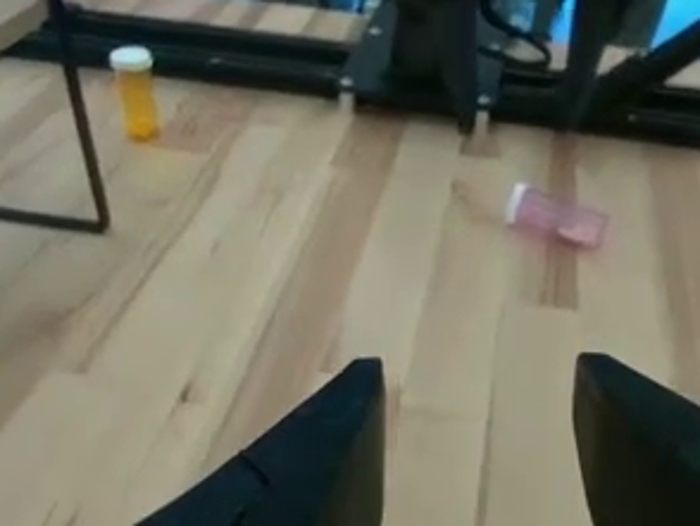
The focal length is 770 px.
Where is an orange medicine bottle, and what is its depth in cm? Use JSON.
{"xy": [127, 58], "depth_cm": 53.0}
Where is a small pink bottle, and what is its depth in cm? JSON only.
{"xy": [555, 217], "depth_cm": 49.4}
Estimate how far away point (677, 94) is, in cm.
63.4
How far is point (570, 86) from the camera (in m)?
0.326
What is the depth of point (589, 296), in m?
0.454
